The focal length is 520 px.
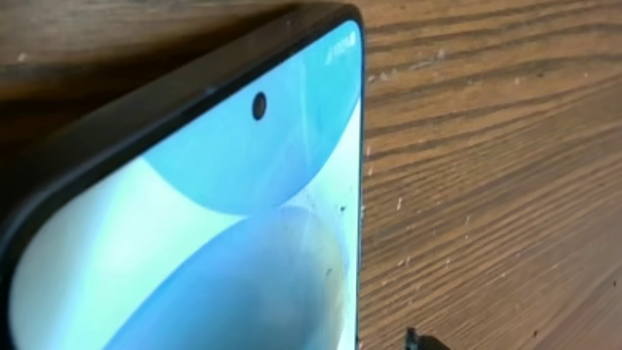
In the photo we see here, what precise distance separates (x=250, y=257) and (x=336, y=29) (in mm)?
37

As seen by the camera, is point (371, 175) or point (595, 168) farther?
point (595, 168)

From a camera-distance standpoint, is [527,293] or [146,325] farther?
[527,293]

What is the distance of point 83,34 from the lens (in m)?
0.067

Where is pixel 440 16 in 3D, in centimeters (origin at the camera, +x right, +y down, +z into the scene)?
(2.8, -3.4, 11.2)

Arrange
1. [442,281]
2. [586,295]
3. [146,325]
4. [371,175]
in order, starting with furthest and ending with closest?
[586,295] → [442,281] → [371,175] → [146,325]

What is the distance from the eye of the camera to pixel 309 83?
75mm

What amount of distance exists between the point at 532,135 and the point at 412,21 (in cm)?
7.3

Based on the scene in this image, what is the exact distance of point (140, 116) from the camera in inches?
2.42

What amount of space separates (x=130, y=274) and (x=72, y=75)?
3.0 centimetres

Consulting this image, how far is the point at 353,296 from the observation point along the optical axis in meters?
0.108

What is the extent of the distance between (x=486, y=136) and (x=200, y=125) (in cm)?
10.2

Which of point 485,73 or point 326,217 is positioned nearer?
point 326,217

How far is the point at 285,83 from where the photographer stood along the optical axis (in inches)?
2.79

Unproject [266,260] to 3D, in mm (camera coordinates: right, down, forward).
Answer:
(-7, 13, 77)

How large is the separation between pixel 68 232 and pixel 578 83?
161 millimetres

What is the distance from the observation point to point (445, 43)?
116 millimetres

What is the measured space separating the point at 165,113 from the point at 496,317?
0.173 meters

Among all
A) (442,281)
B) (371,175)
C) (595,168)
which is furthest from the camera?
(595,168)

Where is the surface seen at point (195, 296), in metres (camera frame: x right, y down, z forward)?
(-0.015, 0.016, 0.066)

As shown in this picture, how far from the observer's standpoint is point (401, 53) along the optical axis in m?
0.108

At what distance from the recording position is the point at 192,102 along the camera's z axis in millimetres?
61

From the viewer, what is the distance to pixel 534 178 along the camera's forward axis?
0.561ft
